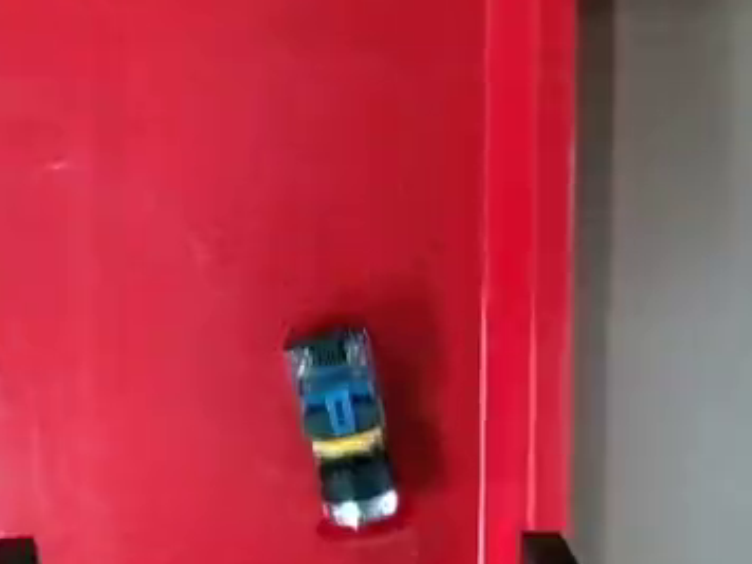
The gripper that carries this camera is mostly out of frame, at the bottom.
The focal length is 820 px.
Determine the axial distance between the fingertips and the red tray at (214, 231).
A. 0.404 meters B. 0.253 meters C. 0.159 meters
C
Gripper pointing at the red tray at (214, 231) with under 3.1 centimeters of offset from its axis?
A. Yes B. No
B
